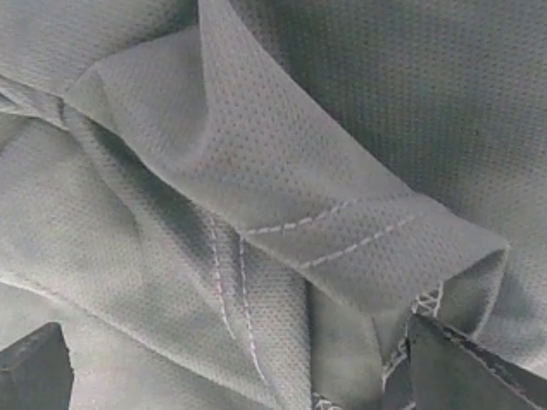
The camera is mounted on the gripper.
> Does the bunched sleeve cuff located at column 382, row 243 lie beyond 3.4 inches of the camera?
Yes.
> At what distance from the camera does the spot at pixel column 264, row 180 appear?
4.7 inches.
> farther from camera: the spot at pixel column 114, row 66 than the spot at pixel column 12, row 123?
No.
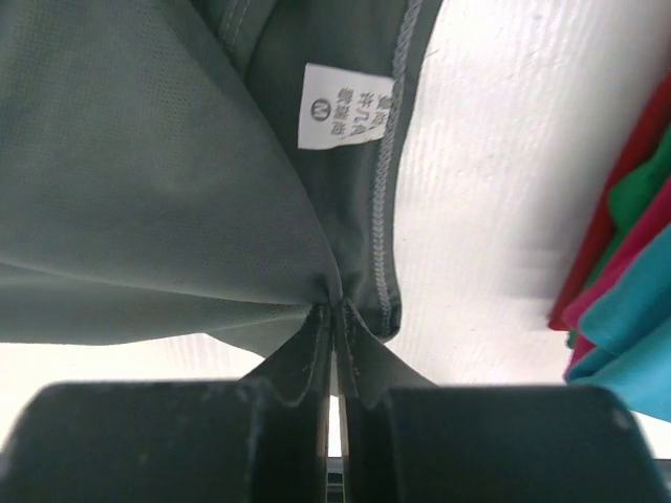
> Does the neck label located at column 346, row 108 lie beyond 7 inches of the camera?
No.
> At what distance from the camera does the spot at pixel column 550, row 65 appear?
5.3 inches.
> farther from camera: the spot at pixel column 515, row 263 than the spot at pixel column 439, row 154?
Yes.
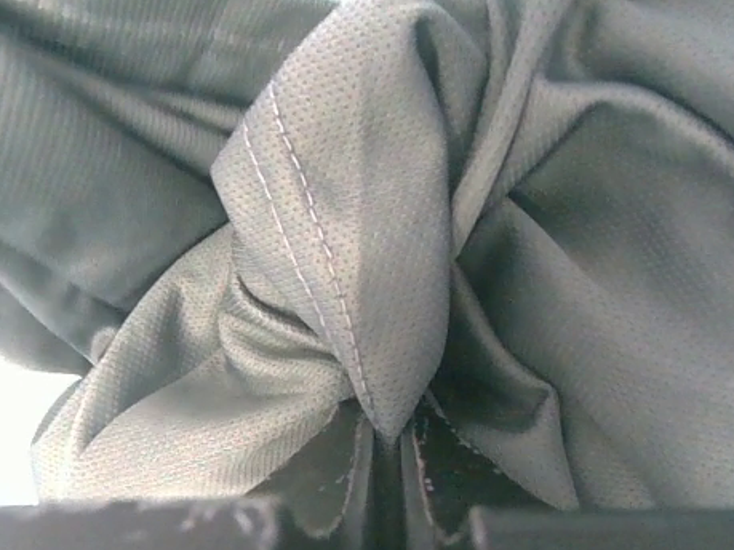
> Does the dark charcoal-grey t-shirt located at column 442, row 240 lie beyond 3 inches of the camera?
Yes.
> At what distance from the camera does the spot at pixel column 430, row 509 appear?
2.8 inches.
